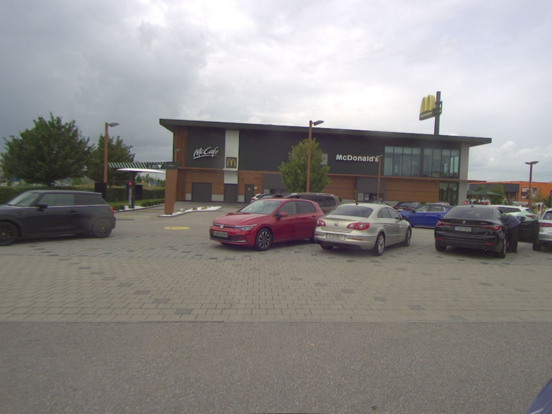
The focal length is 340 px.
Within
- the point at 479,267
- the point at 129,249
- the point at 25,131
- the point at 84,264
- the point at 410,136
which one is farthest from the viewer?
the point at 410,136

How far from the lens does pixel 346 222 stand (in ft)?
29.0

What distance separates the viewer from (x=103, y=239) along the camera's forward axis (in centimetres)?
1053

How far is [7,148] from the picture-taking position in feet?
81.7

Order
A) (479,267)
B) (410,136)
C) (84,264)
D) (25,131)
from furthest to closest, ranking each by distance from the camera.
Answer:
(410,136) → (25,131) → (479,267) → (84,264)

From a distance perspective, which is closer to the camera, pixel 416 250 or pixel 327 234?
pixel 327 234

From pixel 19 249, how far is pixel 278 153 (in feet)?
116

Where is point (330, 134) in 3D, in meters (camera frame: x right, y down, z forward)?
(6.82, -8.73, 42.48)

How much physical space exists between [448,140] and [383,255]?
132ft

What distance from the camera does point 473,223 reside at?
9.22 metres

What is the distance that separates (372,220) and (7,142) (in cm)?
2732

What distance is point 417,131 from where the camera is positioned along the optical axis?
135ft

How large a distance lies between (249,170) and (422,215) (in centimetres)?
2615

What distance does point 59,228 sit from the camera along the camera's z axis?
10.1 metres

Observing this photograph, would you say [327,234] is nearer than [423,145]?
Yes

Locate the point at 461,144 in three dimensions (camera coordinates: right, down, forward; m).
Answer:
(24.02, -7.84, 43.25)

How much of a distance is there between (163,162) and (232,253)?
578 inches

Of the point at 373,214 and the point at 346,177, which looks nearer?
the point at 373,214

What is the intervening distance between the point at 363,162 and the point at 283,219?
115 ft

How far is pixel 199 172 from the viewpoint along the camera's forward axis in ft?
138

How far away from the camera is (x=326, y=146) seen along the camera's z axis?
42.5 meters

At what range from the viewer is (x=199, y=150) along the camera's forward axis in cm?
4159

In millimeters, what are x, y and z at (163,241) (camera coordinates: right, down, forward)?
(-3373, 989, 10468)
